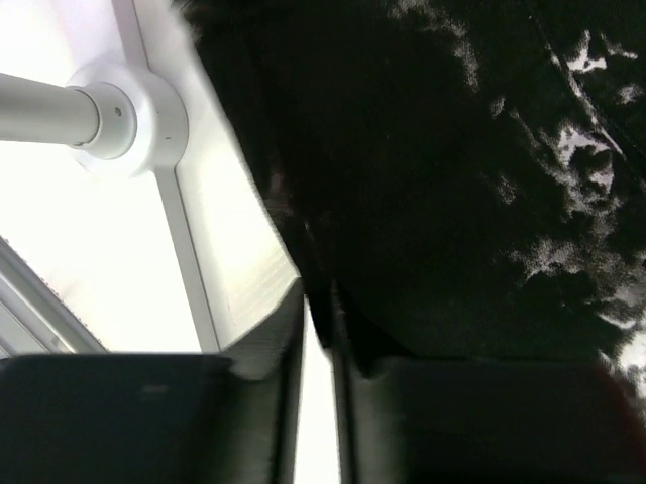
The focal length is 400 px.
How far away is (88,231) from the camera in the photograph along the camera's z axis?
240mm

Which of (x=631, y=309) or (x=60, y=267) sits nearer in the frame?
(x=631, y=309)

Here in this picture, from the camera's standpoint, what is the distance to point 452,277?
0.186 metres

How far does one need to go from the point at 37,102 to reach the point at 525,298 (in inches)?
8.54

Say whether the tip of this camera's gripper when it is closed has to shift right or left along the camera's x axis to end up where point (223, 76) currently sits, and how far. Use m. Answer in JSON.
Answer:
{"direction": "left", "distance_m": 0.043}

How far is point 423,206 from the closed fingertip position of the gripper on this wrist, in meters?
0.068

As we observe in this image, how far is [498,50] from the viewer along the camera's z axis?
15.9 cm

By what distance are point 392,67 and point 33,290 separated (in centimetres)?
26.7

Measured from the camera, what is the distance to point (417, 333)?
195 millimetres

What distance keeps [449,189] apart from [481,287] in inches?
1.94

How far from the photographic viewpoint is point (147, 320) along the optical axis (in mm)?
238

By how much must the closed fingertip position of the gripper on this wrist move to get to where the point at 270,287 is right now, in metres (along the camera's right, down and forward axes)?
(-0.026, 0.006, 0.069)

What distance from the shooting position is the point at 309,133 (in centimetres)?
18.1

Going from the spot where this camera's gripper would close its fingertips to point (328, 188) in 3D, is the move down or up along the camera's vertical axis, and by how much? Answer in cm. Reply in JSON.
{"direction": "up", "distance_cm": 4.4}

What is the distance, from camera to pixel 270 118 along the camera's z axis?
0.183 m

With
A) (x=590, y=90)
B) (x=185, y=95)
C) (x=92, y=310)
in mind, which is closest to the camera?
(x=590, y=90)

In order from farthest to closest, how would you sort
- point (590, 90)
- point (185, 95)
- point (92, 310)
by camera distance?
1. point (92, 310)
2. point (185, 95)
3. point (590, 90)

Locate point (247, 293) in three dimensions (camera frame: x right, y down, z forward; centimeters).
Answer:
(-4.3, 2.8, 22.3)

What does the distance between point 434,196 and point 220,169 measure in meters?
0.111

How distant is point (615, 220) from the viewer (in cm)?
16.6

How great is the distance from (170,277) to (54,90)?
4.13 inches

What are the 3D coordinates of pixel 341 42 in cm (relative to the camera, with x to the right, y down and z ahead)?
(0.8, -8.6, 16.9)

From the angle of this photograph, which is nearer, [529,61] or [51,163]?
[529,61]

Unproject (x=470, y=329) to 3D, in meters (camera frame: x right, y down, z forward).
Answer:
(0.071, 0.041, 0.190)

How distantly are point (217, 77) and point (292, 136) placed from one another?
4.5 cm

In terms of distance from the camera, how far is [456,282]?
18.6cm
